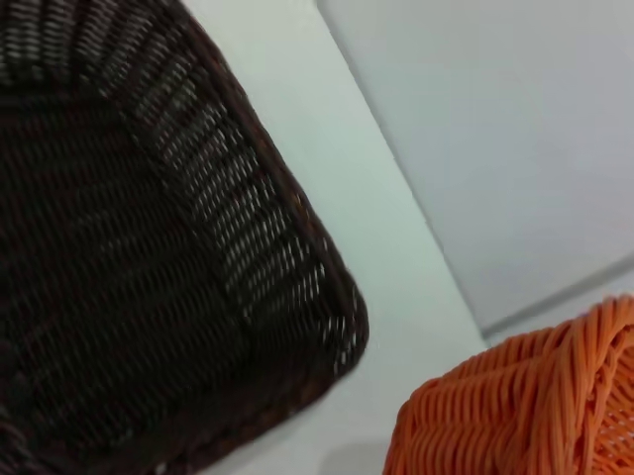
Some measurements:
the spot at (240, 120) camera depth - 380mm
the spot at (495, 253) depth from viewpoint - 664mm
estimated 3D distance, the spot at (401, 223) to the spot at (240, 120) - 274mm
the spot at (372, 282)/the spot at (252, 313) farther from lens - the spot at (372, 282)
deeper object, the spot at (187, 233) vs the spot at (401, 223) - the spot at (401, 223)
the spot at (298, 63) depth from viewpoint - 620mm
